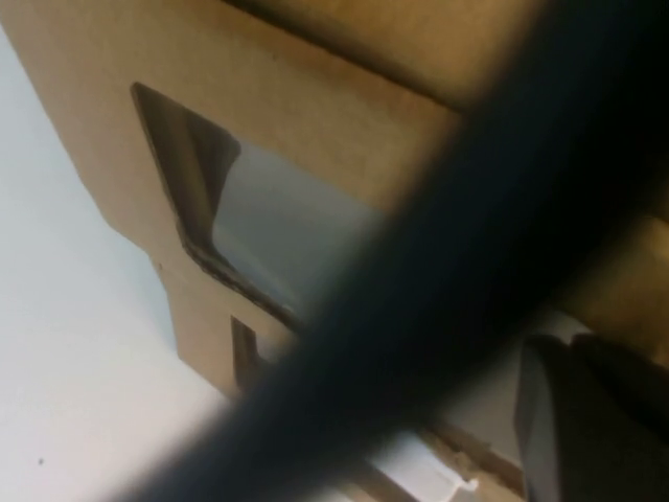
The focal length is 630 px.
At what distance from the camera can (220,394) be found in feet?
1.246

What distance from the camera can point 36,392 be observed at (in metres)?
0.380

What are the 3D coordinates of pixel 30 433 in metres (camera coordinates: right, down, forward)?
(-0.170, 0.101, 0.367)

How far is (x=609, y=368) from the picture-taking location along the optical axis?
9.8 centimetres

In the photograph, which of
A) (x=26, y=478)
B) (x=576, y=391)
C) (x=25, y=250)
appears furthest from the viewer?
(x=25, y=250)

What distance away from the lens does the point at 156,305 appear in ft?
1.351

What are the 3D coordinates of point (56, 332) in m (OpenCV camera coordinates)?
(-0.170, 0.047, 0.402)

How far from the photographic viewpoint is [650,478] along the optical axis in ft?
0.228

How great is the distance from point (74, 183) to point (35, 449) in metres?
0.195

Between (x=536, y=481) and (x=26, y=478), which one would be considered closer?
(x=536, y=481)

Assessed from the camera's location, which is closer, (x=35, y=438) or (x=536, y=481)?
(x=536, y=481)

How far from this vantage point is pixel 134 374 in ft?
1.267

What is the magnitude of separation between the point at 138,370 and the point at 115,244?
98mm

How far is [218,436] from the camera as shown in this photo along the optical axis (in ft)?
1.196

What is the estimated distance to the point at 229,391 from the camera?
0.365 meters

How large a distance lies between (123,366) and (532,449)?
324 mm

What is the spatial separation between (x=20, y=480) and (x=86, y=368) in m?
0.070

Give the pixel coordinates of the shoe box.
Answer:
[158, 137]
